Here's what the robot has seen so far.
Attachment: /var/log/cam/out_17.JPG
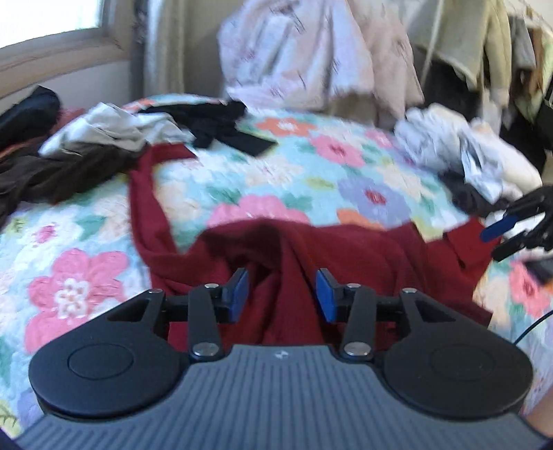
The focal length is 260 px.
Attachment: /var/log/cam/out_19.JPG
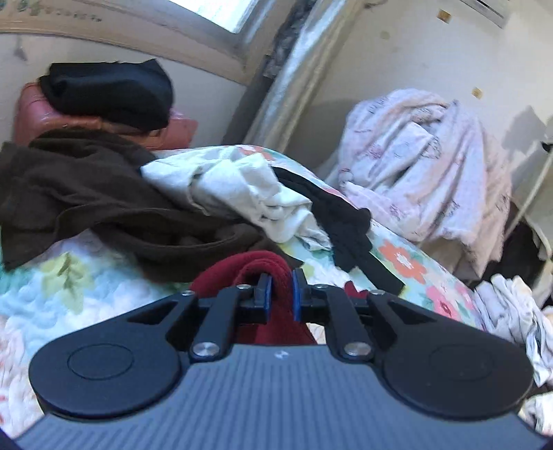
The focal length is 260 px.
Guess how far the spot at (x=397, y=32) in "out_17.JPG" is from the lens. The depth of the spot at (x=397, y=32) in "out_17.JPG" is 86.5 cm.
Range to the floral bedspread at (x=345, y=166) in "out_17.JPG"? The depth of the floral bedspread at (x=345, y=166) in "out_17.JPG" is 58.4 cm.
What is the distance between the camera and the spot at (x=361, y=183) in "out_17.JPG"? The picture puts the spot at (x=361, y=183) in "out_17.JPG" at a depth of 53.7 cm.
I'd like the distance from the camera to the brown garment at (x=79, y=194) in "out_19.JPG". The distance from the camera to the brown garment at (x=79, y=194) in "out_19.JPG" is 22.3 cm.
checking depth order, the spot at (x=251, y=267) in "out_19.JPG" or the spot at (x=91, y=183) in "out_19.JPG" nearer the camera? Between the spot at (x=251, y=267) in "out_19.JPG" and the spot at (x=91, y=183) in "out_19.JPG", the one closer to the camera is the spot at (x=251, y=267) in "out_19.JPG".
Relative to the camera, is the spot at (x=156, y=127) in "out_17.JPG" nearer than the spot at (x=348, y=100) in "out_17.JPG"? Yes
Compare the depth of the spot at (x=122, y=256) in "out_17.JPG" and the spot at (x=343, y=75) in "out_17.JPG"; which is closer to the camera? Of the spot at (x=343, y=75) in "out_17.JPG" and the spot at (x=122, y=256) in "out_17.JPG", the one nearer the lens is the spot at (x=122, y=256) in "out_17.JPG".
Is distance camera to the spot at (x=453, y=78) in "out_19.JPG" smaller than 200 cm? Yes
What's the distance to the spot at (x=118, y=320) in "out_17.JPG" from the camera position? From where the picture was taken, the spot at (x=118, y=320) in "out_17.JPG" is about 7.2 cm away.
